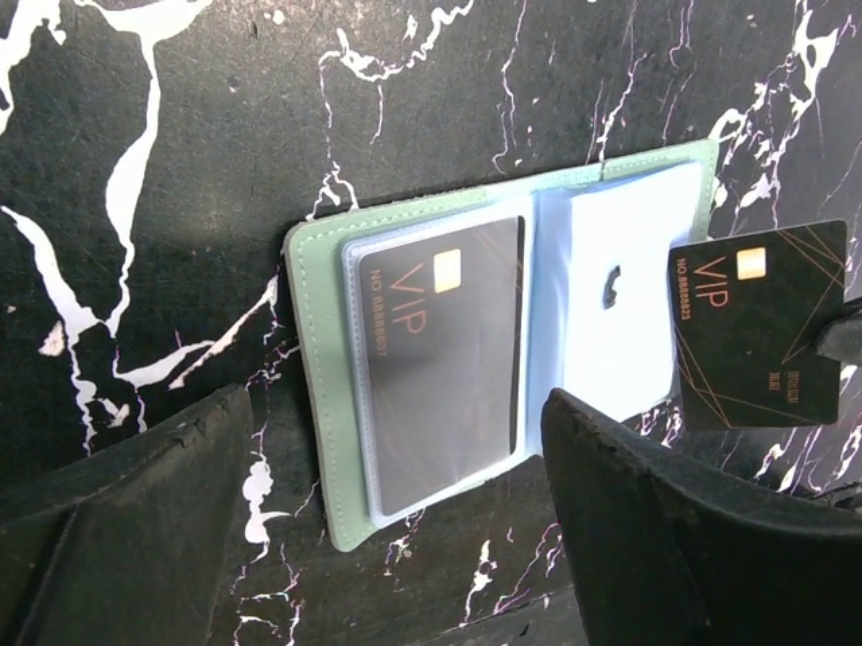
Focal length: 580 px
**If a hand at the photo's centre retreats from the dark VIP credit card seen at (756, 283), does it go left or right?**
left

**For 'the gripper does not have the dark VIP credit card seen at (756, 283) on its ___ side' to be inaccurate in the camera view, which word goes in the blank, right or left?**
right

